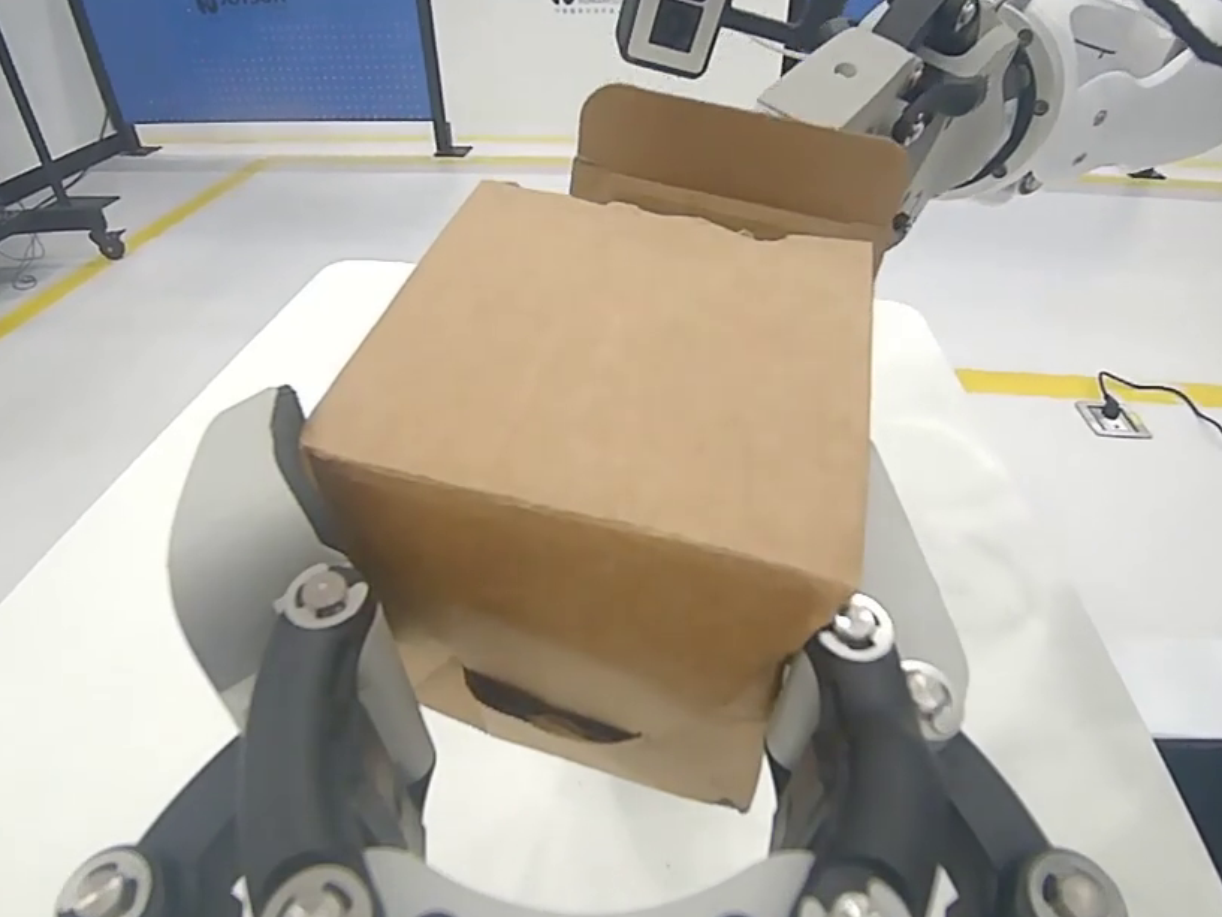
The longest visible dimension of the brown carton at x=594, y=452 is 0.122 m.
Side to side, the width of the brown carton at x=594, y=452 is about 0.075 m.
